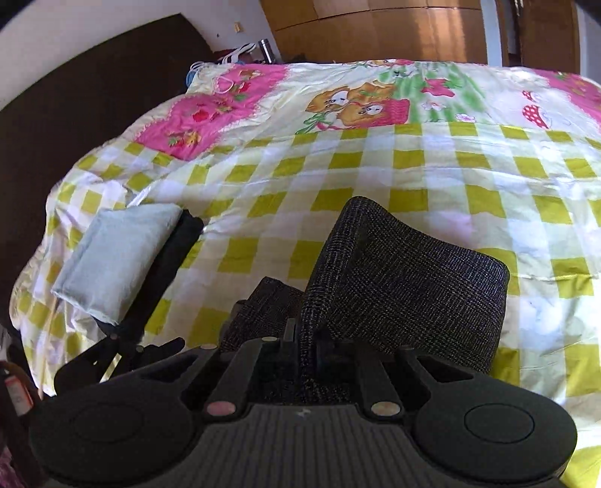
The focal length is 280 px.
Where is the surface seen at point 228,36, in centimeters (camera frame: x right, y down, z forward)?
(-48.3, -149.3, 135.5)

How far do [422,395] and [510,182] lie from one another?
40.4cm

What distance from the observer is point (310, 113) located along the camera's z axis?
65.6 cm

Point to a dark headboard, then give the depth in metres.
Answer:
(94, 94), 0.699 metres

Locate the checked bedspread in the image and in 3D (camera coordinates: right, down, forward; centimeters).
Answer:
(375, 169), at (11.8, -14.8, 41.8)

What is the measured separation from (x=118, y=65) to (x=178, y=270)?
106.3 centimetres

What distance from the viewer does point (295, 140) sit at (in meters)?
0.57

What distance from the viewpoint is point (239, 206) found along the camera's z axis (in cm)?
46.3

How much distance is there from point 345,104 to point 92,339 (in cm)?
76.7

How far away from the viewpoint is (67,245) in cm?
53.1

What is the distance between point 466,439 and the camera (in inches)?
1.66

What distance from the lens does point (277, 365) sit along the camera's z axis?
0.09 meters

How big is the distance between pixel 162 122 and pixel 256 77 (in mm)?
505

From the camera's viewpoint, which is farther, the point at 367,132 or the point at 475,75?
the point at 475,75

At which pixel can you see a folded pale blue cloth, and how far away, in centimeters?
[116,255], 38.3 centimeters

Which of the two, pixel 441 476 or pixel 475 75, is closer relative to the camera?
pixel 441 476

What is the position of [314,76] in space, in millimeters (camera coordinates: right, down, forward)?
(48, -695, 879)

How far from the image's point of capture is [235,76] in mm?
1030

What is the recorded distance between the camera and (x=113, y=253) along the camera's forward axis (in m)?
0.39

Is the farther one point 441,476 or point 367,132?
point 367,132
